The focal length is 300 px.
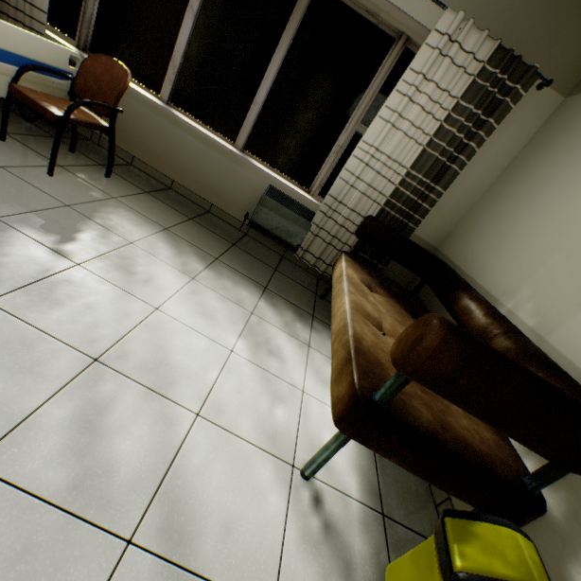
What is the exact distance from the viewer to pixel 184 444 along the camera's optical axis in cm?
121

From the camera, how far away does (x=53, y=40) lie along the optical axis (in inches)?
117

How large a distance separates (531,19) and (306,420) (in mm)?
3633

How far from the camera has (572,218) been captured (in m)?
1.92

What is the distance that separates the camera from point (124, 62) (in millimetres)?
3211

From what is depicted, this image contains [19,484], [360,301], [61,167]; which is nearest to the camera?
[19,484]

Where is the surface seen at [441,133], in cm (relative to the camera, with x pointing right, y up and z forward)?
(139, 145, 284)

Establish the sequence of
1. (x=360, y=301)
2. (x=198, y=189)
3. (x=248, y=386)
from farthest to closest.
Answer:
(x=198, y=189)
(x=360, y=301)
(x=248, y=386)

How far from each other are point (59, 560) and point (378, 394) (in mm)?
1066

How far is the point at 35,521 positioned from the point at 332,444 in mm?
991

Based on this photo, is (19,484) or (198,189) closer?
(19,484)

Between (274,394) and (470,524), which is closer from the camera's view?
(470,524)

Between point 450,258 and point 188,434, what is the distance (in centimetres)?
278

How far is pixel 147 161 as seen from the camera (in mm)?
3403

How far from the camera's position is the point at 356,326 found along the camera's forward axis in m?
1.63

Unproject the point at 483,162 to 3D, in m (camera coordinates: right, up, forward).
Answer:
(1.88, 1.25, 3.00)

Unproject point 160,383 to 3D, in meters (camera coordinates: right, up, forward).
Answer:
(-0.60, -0.43, 1.37)

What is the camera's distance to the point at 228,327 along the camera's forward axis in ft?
6.45

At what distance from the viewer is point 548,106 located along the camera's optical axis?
9.08 ft

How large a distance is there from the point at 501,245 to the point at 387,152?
1305mm

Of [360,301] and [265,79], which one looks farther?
[265,79]

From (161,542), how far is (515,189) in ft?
10.9

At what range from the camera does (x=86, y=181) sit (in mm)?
2554
